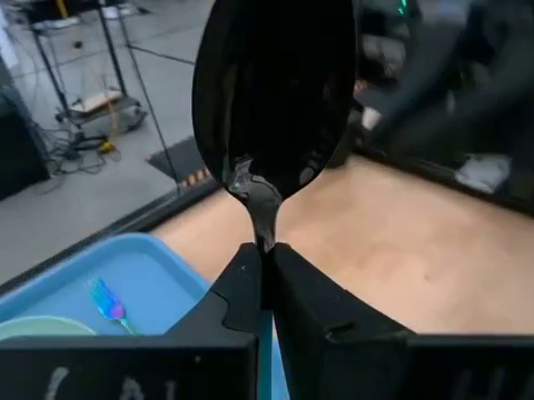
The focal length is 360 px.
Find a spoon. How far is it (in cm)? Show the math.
Pixel: (274, 73)
Edges: (195, 129), (344, 129)
Size in pixels = 344 - 195 = 149 px
True size ~ 4.6 cm
Distance from the camera = focal length * true size / size in pixels = 360 * 4.6 / 149 = 11.1 cm
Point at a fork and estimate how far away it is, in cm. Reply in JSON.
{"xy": [108, 303], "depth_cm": 44.9}
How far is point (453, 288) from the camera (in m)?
0.414
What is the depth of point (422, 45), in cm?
17.9
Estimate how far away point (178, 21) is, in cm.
549.7
